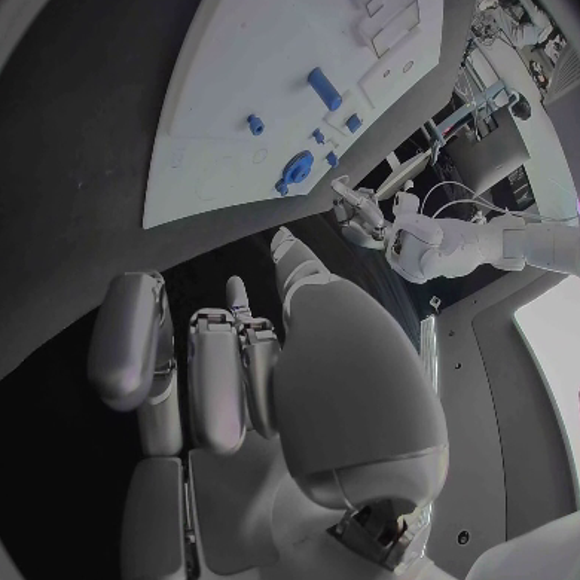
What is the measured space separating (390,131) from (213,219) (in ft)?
1.634

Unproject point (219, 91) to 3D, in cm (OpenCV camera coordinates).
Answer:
(-5.2, -12.0, 11.9)

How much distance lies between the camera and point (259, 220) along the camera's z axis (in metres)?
0.442

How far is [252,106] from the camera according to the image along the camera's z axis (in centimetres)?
15.2

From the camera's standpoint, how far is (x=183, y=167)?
0.562 ft

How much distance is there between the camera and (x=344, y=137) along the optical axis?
1.112 feet

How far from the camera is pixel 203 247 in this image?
1.148 feet

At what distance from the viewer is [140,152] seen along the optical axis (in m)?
0.129

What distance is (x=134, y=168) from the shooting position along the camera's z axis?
0.444 feet

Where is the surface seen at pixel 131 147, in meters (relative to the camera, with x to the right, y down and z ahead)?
(-0.128, -0.095, 0.119)

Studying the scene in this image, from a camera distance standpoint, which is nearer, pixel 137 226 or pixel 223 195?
pixel 137 226

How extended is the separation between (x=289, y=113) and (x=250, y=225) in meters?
0.250

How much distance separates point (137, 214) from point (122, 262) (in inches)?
2.80

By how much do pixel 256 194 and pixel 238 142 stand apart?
12.8cm

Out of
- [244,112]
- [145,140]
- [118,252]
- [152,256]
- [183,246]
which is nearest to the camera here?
[145,140]

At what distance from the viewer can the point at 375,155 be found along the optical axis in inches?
22.05

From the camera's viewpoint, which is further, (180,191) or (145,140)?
(180,191)

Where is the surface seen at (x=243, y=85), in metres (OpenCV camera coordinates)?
(-0.037, -0.130, 0.127)

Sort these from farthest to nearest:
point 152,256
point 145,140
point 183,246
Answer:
point 183,246, point 152,256, point 145,140

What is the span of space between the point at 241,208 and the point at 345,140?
0.235m

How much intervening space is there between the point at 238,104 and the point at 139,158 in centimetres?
9.3

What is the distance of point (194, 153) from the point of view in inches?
6.60

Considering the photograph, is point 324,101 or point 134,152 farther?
point 324,101
